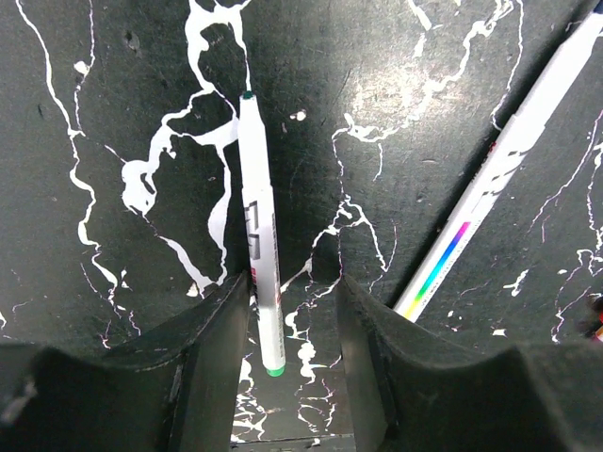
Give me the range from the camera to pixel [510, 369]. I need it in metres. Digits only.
0.033

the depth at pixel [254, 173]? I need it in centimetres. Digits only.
11.4

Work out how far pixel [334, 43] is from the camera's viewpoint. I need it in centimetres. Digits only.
9.9

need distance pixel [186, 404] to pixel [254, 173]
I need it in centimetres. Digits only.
6.8

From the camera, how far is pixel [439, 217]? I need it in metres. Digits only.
0.137

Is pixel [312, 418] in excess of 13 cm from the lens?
yep

